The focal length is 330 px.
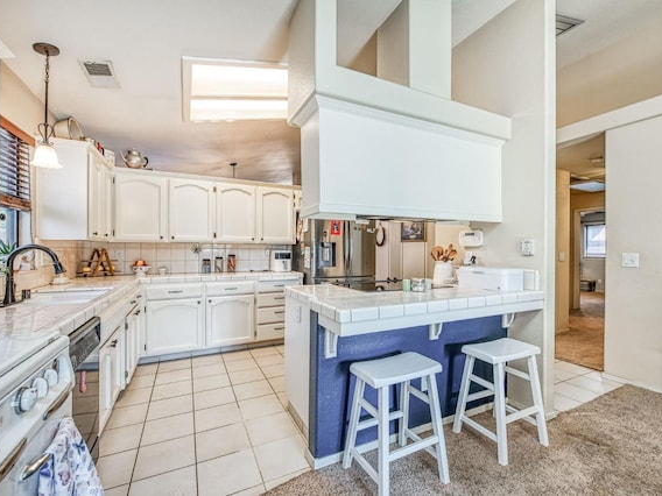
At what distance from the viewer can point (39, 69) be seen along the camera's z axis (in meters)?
2.38

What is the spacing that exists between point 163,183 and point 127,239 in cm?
73

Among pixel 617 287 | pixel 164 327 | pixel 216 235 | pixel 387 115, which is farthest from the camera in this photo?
pixel 216 235

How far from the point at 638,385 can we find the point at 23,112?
5.38 meters

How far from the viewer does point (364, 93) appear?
190cm

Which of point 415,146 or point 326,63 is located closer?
point 326,63

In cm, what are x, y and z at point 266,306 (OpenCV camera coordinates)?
(-76, 70, 394)

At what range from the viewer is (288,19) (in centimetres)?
208

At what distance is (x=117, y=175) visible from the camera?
359cm

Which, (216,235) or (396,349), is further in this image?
(216,235)

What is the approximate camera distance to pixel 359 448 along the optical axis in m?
1.92

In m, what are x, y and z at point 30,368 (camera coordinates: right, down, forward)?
(-0.89, 0.36, 1.00)

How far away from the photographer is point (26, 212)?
101 inches

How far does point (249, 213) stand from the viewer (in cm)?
426

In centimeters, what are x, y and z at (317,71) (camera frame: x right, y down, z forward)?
(-7, -95, 179)

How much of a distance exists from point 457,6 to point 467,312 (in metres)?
2.19

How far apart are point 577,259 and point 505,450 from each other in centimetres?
536

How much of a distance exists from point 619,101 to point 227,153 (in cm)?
452

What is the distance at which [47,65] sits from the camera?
232 cm

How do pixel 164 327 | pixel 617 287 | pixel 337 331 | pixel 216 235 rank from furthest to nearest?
pixel 216 235 → pixel 164 327 → pixel 617 287 → pixel 337 331

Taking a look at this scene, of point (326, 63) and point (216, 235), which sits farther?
point (216, 235)

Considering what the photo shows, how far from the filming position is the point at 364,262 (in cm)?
397

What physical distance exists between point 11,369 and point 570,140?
4176 mm
